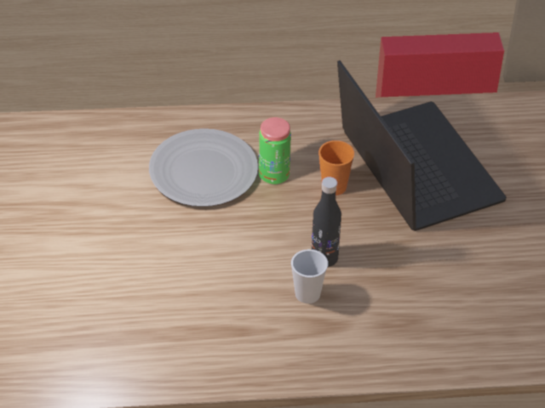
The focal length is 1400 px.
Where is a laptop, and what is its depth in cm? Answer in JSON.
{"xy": [433, 154], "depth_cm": 323.3}
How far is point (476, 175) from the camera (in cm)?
318.8
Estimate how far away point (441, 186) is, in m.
3.161
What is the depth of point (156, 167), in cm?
318.3
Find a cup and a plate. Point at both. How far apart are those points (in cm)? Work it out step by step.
Cup: at (308, 274), depth ~ 295.1 cm
Plate: at (203, 167), depth ~ 320.4 cm
Offset in the image plane ~ 33.1 cm
Depth offset = 320.4 - 295.1 = 25.3 cm
Straight-line distance = sqrt(offset in the image plane**2 + depth offset**2) = sqrt(33.1**2 + 25.3**2) = 41.7 cm
